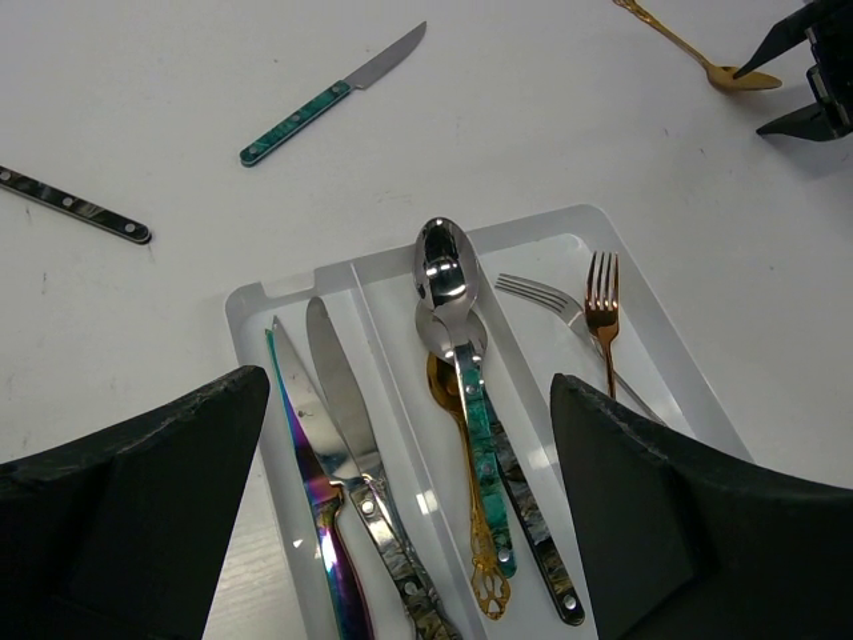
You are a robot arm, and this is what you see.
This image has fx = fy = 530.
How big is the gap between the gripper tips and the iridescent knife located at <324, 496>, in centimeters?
16.5 centimeters.
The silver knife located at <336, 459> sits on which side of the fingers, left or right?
Left.
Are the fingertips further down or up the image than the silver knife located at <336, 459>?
Up.
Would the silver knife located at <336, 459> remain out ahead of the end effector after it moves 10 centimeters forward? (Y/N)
N.
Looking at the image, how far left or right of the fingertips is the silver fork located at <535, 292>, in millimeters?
80 millimeters to the right.
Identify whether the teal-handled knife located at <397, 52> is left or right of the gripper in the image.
Left.
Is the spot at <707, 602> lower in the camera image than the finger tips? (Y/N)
Y.
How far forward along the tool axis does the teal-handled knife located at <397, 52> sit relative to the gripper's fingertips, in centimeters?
40.1 centimeters.
